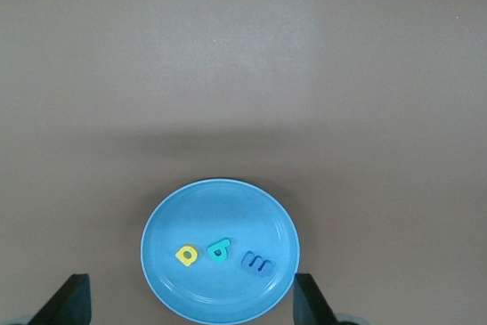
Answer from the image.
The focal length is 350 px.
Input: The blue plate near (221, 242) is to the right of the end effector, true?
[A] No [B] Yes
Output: B
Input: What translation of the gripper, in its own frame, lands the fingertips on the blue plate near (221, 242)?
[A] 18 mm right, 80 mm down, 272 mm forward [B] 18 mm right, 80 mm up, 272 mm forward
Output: A
